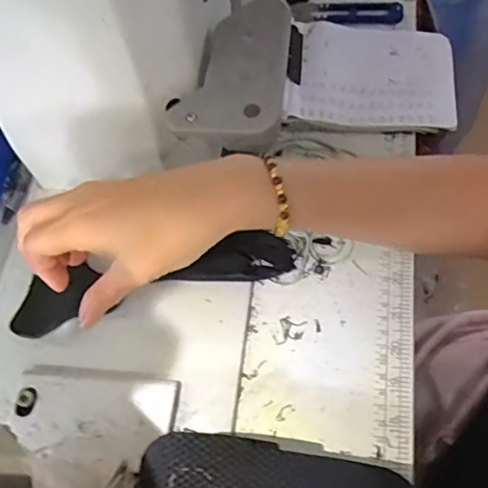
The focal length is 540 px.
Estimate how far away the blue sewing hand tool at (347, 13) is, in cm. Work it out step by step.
Opposite edges: (291, 13), (403, 13)
Real size across the view ≈ 10.4 cm
Apparent size = 403 - 291 = 112 px
Distance = focal length · real size / apparent size = 540 · 10.4 / 112 = 50.1 cm
